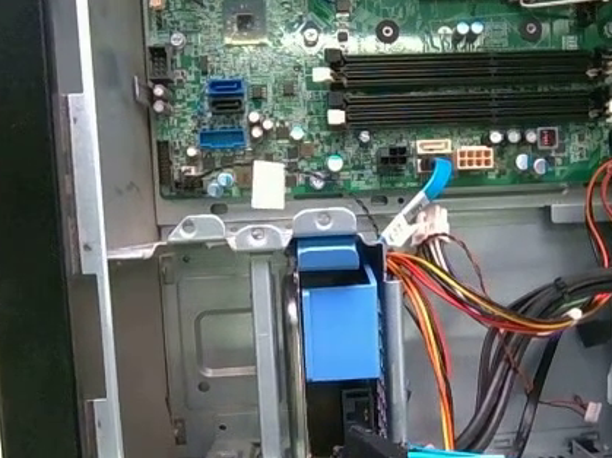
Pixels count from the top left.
Q: Which of these two is further from the camera: the drive cage at (211, 337), the disk at (338, 323)? Use a full sentence.
A: Of the drive cage at (211, 337) and the disk at (338, 323), the camera is farther from the drive cage.
Q: From this vantage point, how far off is the spot at (491, 16)? Use a full sentence.
A: The range from the camera to the spot at (491, 16) is 29.8 centimeters.
Q: Give me the direct distance from the disk at (338, 323) to the drive cage at (211, 337). Use a full sentence.
A: A straight line from the disk at (338, 323) to the drive cage at (211, 337) would be 17.0 centimeters long.
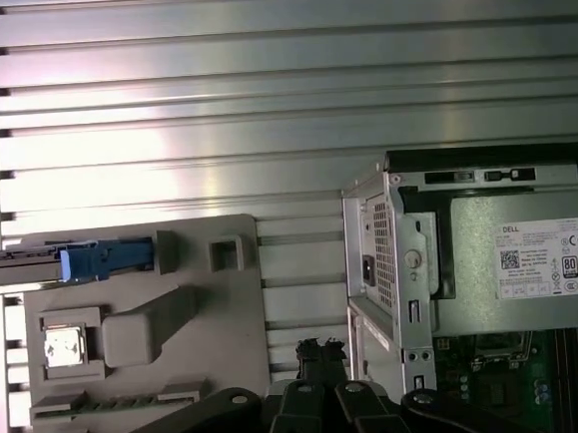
Q: From this vantage point, how far off is the disk at (22, 261)? Use a full sentence.
A: The range from the camera to the disk at (22, 261) is 21.7 centimeters.
Q: Give me the direct distance from the disk at (22, 261) to the spot at (98, 134). Use a full sentence.
A: A straight line from the disk at (22, 261) to the spot at (98, 134) would be 19.1 centimeters long.
